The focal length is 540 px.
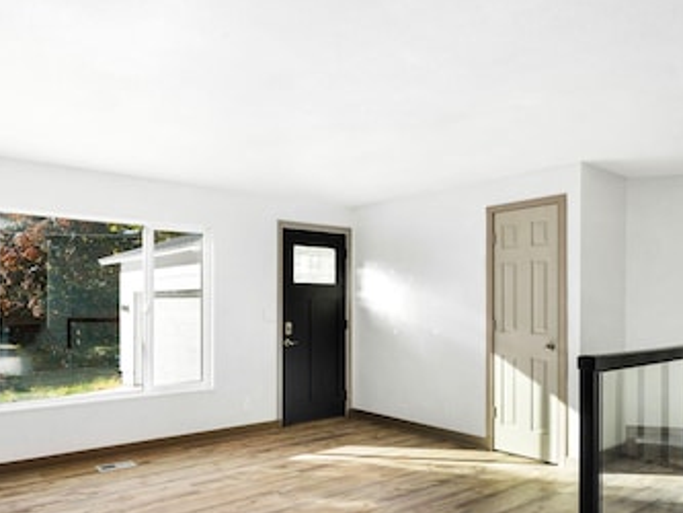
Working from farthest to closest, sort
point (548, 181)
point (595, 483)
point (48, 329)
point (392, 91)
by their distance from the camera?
1. point (548, 181)
2. point (48, 329)
3. point (392, 91)
4. point (595, 483)

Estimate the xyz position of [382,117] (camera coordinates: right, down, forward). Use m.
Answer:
(0.21, -0.82, 3.52)

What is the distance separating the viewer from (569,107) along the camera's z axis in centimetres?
351

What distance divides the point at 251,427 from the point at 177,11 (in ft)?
13.6

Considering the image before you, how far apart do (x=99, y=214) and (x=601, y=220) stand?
166 inches

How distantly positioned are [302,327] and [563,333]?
8.15 feet

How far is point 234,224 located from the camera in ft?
17.7

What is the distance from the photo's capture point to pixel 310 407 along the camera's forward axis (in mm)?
5871

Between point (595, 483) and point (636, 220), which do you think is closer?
point (595, 483)

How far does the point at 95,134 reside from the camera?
3488 millimetres

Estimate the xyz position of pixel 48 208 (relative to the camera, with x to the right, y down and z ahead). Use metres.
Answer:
(-2.37, -0.39, 4.09)

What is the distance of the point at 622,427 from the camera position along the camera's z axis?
489 centimetres

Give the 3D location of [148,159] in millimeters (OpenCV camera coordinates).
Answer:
(-1518, -749, 4127)

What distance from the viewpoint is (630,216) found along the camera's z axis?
545 centimetres

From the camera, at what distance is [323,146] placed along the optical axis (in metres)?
4.05

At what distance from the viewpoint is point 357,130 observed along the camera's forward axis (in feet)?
12.3

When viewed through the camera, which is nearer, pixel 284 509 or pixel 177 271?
pixel 284 509

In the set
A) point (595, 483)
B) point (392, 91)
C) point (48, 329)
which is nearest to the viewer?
point (595, 483)

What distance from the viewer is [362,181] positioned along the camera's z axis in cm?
518

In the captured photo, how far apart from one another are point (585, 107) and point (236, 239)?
314 cm

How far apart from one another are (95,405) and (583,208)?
14.1ft

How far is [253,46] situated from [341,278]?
161 inches

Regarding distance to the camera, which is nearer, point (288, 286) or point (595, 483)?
point (595, 483)
